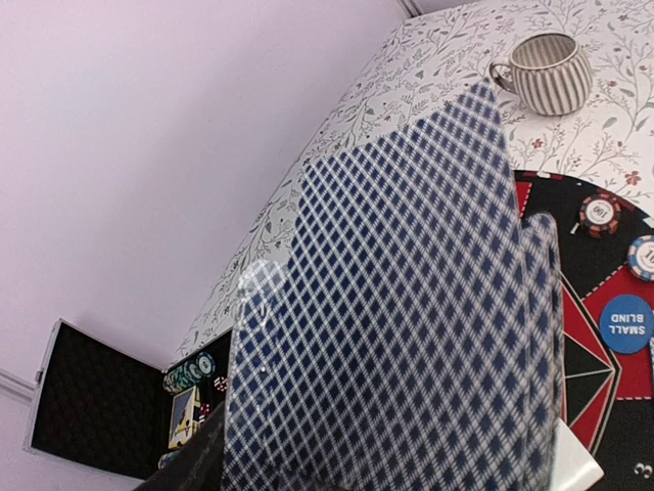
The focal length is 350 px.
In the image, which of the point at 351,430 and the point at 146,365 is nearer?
the point at 351,430

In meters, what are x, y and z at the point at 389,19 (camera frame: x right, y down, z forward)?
(0.169, -0.568, 0.763)

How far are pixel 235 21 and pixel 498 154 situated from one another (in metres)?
0.660

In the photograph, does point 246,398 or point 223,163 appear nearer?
point 246,398

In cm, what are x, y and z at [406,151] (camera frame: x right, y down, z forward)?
(1.8, -2.0, 7.5)

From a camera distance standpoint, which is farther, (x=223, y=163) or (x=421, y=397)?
(x=223, y=163)

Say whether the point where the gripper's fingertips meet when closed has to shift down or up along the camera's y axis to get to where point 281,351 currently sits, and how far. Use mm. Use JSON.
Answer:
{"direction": "up", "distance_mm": 27}

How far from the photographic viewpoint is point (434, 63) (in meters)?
0.563

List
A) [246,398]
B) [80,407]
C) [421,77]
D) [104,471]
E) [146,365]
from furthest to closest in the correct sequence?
[421,77] → [146,365] → [80,407] → [104,471] → [246,398]

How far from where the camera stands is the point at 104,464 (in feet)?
1.124

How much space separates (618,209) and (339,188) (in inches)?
11.55

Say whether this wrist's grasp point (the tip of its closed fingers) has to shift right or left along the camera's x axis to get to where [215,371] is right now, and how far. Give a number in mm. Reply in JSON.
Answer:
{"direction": "left", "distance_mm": 161}

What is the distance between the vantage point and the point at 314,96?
68.7 centimetres

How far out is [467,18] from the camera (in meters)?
0.580

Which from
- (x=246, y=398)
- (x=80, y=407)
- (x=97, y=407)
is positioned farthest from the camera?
(x=97, y=407)

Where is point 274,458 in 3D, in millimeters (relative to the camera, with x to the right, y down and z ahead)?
(-11, 48, 67)

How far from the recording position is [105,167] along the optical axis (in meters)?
0.482

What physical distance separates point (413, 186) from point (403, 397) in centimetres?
4.2

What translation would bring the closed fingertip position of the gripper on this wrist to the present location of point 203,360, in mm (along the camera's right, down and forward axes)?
(-183, 129, 394)

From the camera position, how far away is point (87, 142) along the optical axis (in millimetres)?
455

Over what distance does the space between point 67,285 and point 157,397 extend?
24.0 centimetres

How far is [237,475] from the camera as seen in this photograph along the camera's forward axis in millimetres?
67

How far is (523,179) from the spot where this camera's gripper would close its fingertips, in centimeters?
33.9

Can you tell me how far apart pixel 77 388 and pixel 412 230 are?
0.522 metres

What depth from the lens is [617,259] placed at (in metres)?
0.223

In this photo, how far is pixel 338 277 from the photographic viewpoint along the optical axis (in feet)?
0.251

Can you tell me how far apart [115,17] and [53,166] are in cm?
26.5
